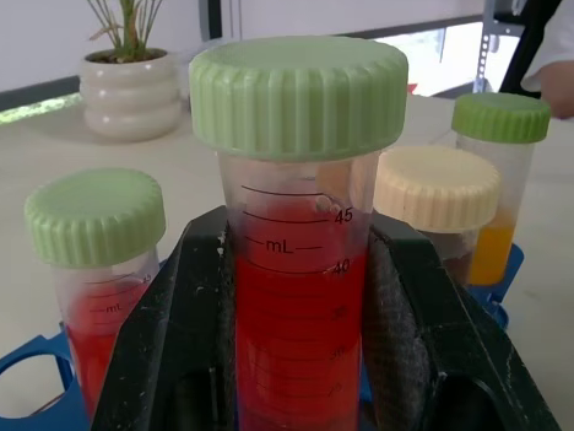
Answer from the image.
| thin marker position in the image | Can't see any thin marker |
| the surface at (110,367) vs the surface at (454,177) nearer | surface at (110,367) |
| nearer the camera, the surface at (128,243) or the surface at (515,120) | surface at (128,243) |
